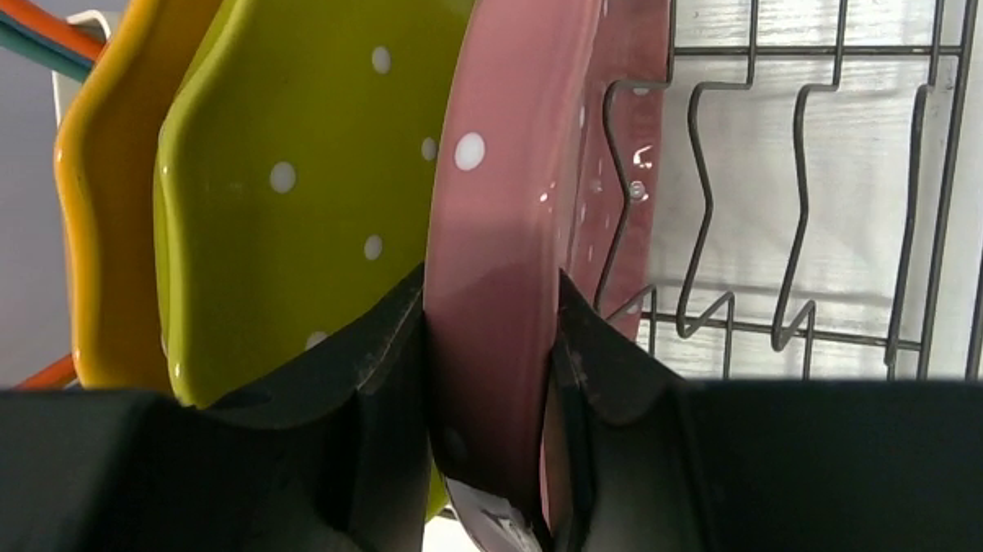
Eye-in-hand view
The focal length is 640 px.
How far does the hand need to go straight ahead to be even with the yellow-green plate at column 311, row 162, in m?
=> Close to 0.02 m.
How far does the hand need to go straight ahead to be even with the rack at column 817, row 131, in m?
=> Close to 0.10 m.
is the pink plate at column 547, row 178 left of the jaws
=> No
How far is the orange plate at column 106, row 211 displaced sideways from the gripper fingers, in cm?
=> Probably 8 cm left.
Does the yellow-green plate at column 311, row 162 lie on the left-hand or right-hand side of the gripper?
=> From what I can see, left.
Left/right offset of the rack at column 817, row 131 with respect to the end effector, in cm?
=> About 13 cm right, I think.
